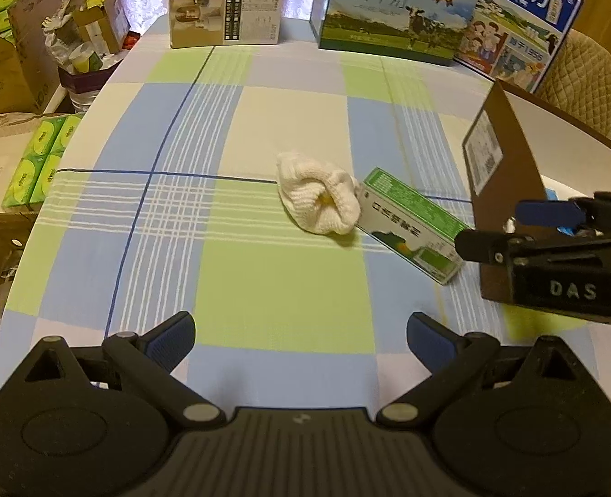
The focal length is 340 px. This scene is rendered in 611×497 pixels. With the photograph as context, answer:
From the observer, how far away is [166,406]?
62 millimetres

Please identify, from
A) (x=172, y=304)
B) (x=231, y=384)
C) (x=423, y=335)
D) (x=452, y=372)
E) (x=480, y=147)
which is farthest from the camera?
(x=480, y=147)

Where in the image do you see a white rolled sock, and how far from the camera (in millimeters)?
(318, 198), 289 millimeters

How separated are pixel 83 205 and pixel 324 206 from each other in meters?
0.242

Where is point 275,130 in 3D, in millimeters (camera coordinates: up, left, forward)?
(138, 36, 383)

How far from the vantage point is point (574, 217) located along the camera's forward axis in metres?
0.170

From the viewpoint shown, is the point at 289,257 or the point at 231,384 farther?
the point at 289,257

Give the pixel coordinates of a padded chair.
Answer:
(584,80)

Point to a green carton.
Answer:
(411,226)

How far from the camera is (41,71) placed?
72.1cm

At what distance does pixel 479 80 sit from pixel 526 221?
512 mm

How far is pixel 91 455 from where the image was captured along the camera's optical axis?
42mm

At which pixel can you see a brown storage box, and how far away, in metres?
(507, 171), 0.294 metres

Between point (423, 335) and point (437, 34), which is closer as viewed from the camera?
point (423, 335)

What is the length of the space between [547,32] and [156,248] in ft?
2.416

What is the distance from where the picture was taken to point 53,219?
276 millimetres

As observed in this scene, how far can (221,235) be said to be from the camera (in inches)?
11.83

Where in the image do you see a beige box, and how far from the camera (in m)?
[227, 5], 0.412 m

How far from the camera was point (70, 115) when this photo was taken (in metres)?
0.598

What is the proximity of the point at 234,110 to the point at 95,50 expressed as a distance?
0.755m

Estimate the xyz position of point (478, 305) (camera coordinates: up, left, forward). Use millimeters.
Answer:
(-57, -168, 299)

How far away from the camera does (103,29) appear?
2.313ft
